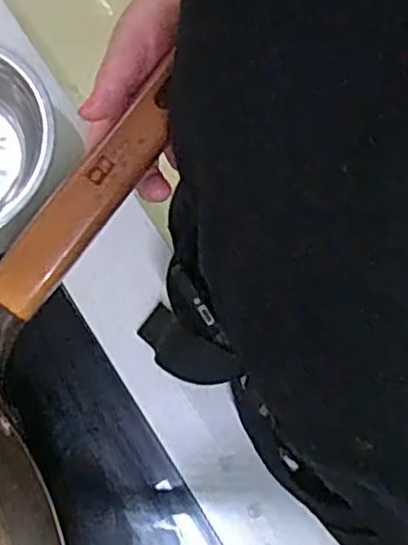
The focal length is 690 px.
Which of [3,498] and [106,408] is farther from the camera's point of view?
[106,408]

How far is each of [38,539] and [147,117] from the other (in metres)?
0.260

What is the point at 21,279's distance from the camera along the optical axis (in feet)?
1.205

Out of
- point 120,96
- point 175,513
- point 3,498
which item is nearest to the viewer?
point 120,96

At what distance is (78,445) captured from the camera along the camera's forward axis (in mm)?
529

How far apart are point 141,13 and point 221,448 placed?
0.328 m

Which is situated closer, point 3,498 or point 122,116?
point 122,116

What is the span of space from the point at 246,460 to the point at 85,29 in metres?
1.169

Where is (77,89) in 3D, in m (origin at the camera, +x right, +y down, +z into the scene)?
(-0.274, -0.395, 1.442)

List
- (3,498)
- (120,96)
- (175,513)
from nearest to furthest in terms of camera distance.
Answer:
(120,96), (3,498), (175,513)

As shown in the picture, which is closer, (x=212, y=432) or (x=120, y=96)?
(x=120, y=96)

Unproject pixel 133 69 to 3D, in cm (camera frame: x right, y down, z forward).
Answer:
(-3.9, -11.2, 37.0)

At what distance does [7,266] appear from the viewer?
368 mm

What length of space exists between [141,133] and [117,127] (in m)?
0.013

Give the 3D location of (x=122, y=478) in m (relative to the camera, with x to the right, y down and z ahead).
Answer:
(-0.062, 0.153, 0.527)

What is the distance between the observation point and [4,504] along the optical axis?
1.410 feet

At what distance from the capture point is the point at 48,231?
372mm

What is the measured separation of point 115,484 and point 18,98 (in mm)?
323

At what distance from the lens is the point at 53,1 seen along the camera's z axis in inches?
58.26

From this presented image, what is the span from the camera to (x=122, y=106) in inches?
14.56

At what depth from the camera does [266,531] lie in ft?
1.740

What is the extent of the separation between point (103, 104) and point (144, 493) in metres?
0.300

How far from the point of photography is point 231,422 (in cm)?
54.2
